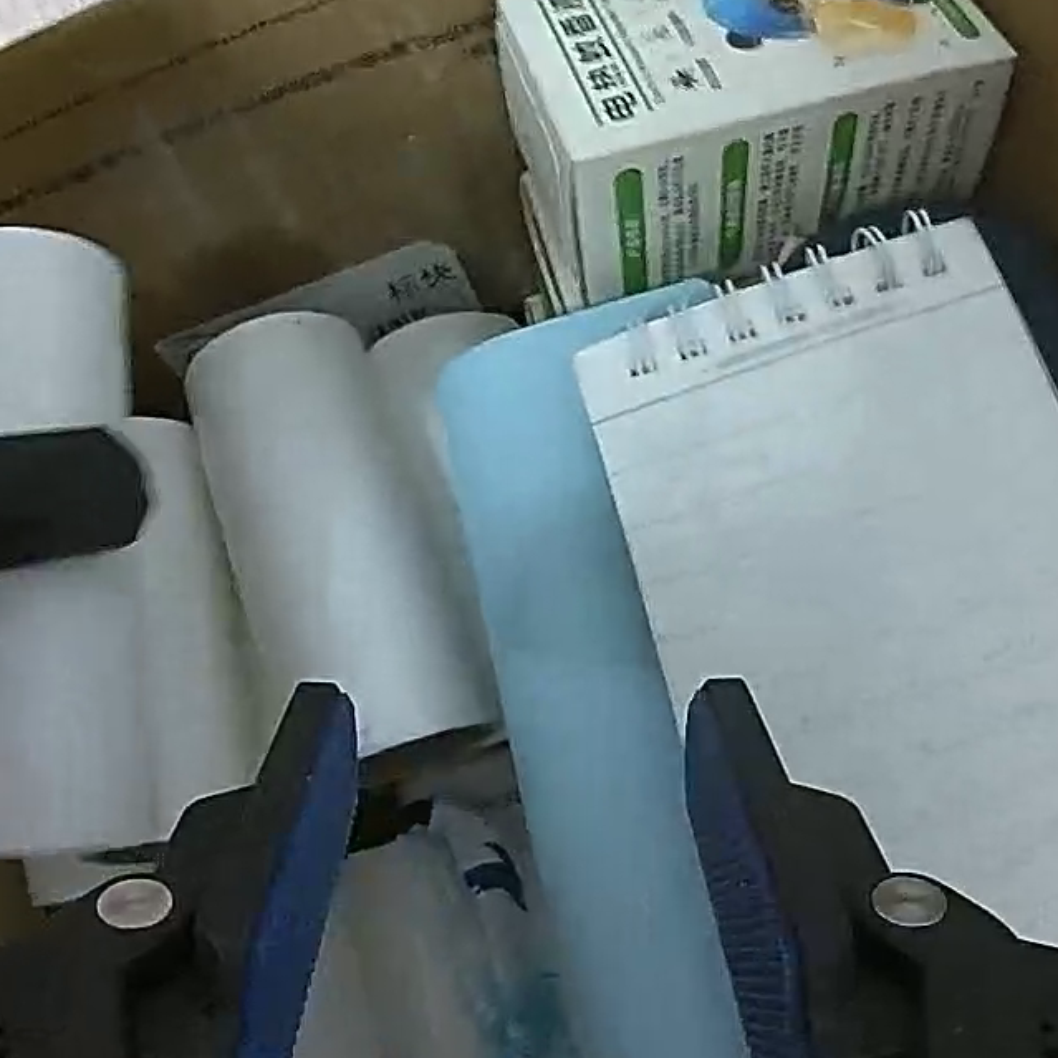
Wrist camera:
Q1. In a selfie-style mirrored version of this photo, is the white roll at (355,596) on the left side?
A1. no

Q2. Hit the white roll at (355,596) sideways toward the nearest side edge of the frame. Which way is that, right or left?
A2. left

